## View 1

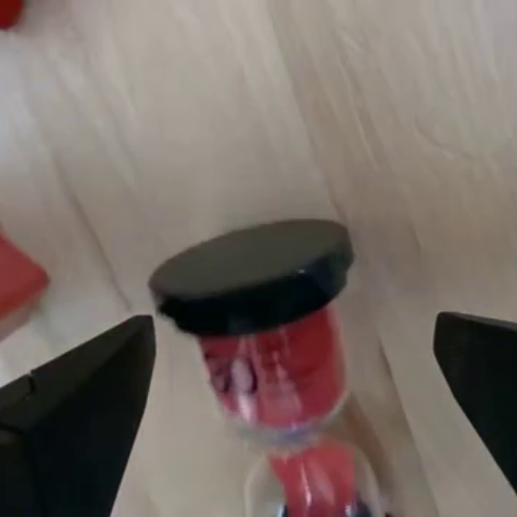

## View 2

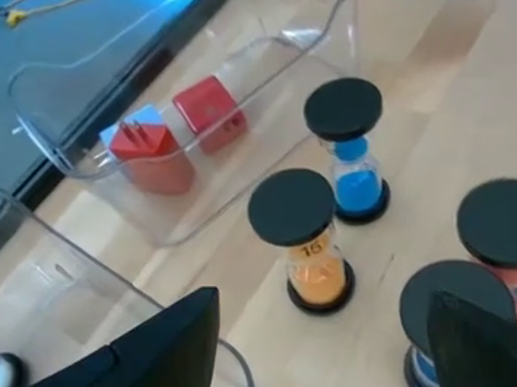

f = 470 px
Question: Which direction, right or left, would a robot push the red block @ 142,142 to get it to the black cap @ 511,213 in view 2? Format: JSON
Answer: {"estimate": "right"}

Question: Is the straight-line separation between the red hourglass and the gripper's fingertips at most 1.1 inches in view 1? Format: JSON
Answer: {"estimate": true}

